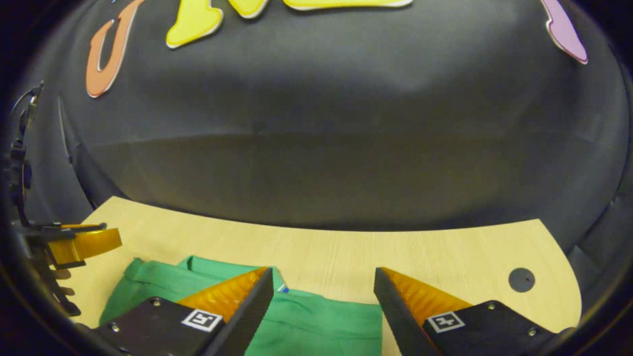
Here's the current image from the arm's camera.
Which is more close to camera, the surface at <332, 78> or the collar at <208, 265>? Closer: the surface at <332, 78>
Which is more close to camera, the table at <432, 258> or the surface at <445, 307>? Closer: the surface at <445, 307>
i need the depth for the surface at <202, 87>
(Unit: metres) Its depth is about 0.237 m.
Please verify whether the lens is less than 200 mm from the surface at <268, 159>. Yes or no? no
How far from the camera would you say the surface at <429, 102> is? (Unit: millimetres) Around 201 mm.
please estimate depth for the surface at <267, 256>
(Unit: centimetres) 28.7 cm or so.
